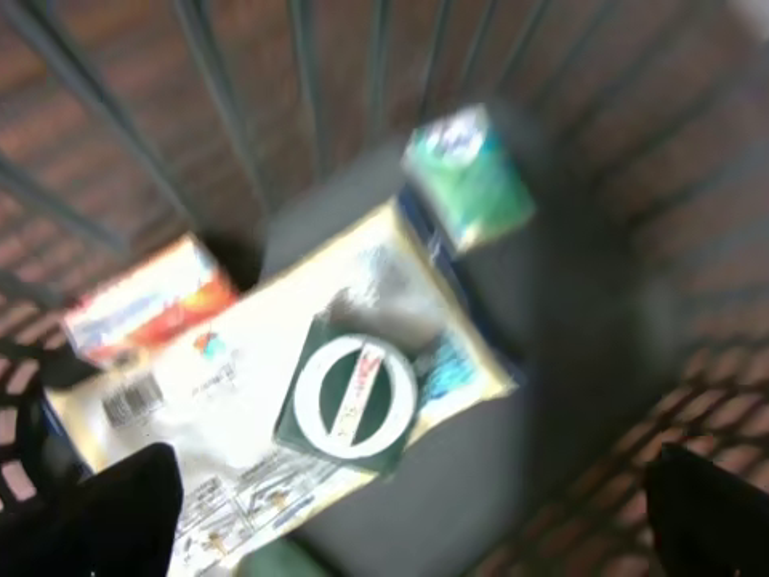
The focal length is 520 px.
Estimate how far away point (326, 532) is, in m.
0.287
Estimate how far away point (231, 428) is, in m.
0.249
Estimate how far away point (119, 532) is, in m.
0.080
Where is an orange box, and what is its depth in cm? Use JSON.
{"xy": [148, 310], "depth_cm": 24.2}
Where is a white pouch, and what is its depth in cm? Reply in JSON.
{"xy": [239, 377], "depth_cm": 25.7}
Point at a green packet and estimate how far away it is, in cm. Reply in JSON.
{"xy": [465, 173], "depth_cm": 31.1}
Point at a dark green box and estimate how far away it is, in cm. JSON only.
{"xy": [353, 398], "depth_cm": 24.5}
